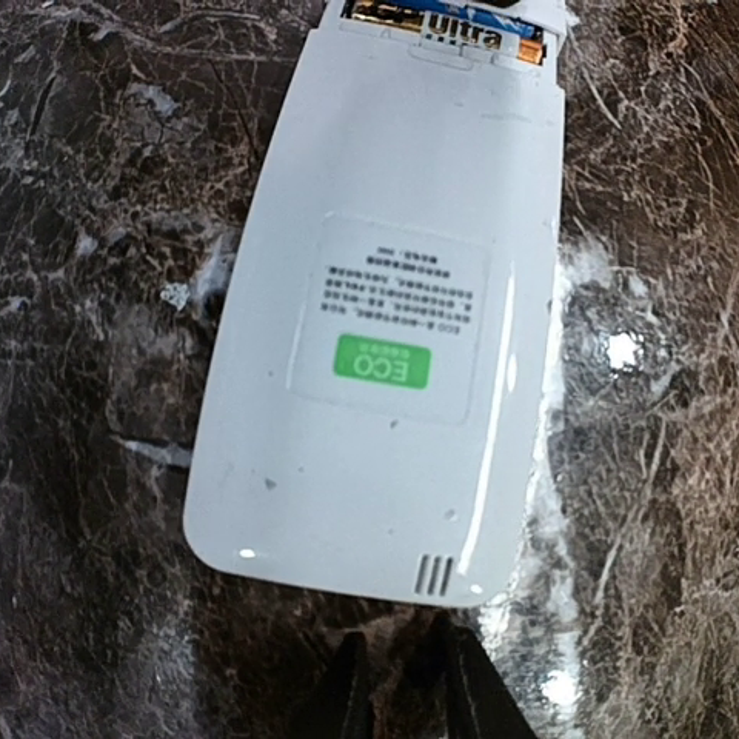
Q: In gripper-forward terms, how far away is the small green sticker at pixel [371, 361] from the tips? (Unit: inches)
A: 0.6
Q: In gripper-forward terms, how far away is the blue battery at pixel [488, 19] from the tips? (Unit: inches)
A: 2.3
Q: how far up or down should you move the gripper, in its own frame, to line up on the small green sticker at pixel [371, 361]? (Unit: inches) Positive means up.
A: +2.1
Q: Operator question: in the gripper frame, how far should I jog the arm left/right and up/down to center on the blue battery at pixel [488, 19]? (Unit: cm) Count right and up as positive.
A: +1.7, +11.8
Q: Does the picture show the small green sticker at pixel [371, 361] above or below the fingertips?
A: Above
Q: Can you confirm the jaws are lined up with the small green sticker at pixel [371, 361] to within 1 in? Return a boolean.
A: False
